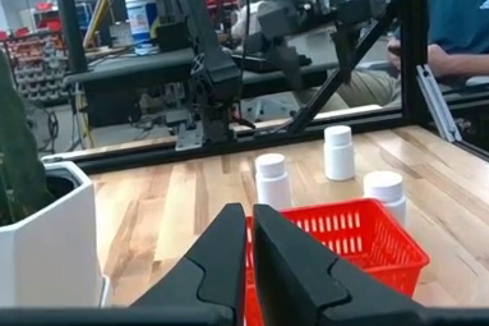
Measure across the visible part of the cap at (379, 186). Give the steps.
Real size ≈ 3.6 cm
Opposite edges: (364, 186), (402, 186)
Size in the image = 402 - 364 = 38 px
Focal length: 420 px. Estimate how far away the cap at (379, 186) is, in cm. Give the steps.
Distance from the camera = focal length · real size / size in the image = 420 · 3.6 / 38 = 39.8 cm
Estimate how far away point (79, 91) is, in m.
1.17
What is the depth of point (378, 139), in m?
0.74
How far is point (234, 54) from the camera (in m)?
0.72
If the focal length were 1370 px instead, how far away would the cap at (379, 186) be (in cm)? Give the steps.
Distance from the camera = focal length · real size / size in the image = 1370 · 3.6 / 38 = 129.8 cm
